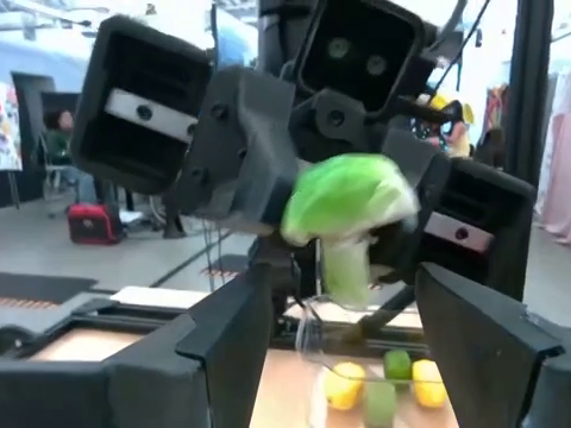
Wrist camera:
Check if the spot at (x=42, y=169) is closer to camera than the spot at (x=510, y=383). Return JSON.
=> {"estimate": false}
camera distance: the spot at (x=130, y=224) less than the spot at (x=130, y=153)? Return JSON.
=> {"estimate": false}
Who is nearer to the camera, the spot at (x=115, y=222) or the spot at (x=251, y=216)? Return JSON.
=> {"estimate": "spot at (x=251, y=216)"}
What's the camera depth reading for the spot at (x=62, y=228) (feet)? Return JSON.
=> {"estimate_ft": 15.7}
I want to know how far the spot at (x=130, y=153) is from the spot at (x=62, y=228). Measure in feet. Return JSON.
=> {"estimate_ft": 17.5}
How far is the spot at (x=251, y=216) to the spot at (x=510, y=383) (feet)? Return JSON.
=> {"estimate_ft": 0.2}
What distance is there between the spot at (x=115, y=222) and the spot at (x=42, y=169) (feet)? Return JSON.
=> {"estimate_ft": 6.5}
